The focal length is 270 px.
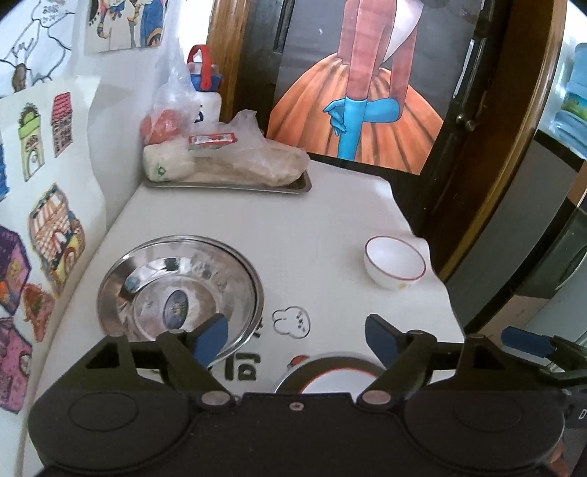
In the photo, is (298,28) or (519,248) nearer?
(298,28)

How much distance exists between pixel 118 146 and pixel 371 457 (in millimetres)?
439

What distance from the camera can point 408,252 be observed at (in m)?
0.372

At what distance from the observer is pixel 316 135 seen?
0.835 meters

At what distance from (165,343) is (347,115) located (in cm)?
87.4

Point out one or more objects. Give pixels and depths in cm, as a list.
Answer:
- loaded tray (228,185): 43.8 cm
- steel plate (180,290): 27.4 cm
- small white bowl (394,262): 37.7 cm

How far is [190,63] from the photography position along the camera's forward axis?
1.280ft

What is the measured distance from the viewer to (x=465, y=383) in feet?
0.184

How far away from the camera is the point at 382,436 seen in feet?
0.143

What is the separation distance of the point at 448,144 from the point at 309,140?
1.796 ft

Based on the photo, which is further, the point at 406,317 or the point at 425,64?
the point at 425,64

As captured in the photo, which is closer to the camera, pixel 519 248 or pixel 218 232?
pixel 218 232

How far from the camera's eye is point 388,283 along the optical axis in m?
0.329

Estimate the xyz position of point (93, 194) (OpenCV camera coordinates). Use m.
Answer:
(-0.251, -0.073, 0.266)

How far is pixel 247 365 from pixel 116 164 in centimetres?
33.3

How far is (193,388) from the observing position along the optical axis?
0.062 m

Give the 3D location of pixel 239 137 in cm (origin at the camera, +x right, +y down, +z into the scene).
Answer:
(-9.8, -20.2, 44.2)

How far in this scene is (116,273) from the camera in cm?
24.0
